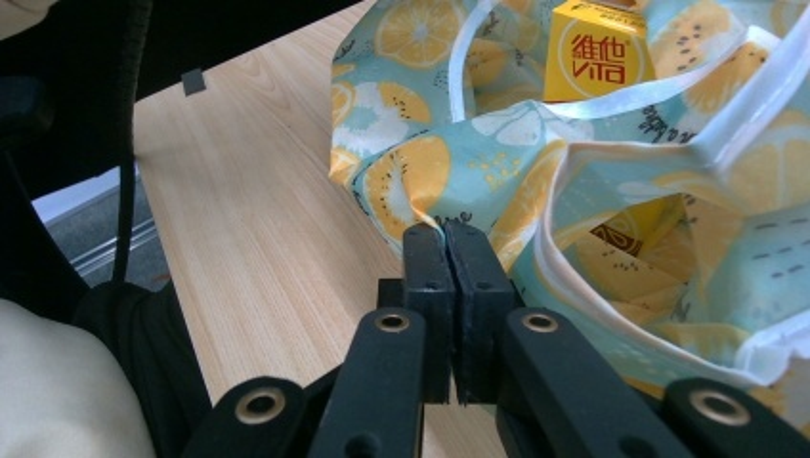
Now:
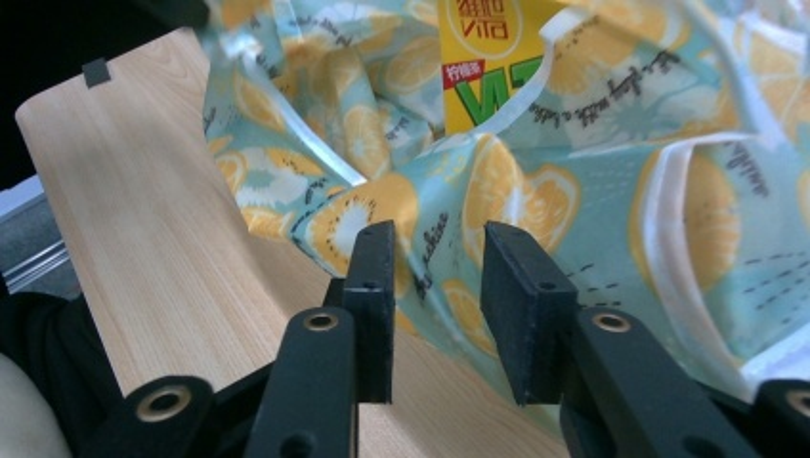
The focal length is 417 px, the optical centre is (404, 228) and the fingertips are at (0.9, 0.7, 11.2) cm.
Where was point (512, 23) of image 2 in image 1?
[632, 70]
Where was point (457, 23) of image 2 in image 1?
[568, 63]
